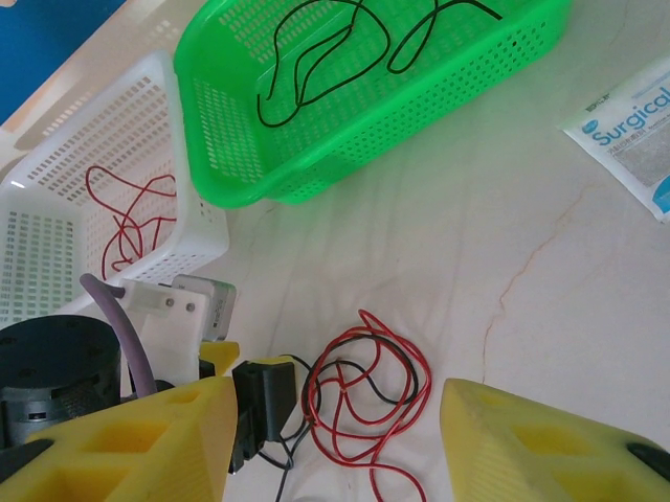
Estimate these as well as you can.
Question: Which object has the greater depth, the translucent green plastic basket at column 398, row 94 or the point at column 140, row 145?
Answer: point at column 140, row 145

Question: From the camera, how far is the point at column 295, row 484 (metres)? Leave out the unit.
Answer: 0.354

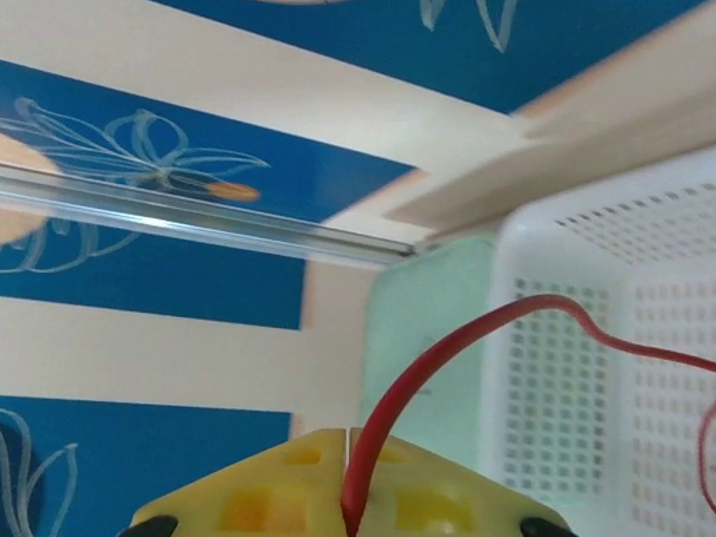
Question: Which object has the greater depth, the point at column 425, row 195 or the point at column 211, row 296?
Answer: point at column 211, row 296

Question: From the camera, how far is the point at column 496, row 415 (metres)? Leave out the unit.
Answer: 0.398

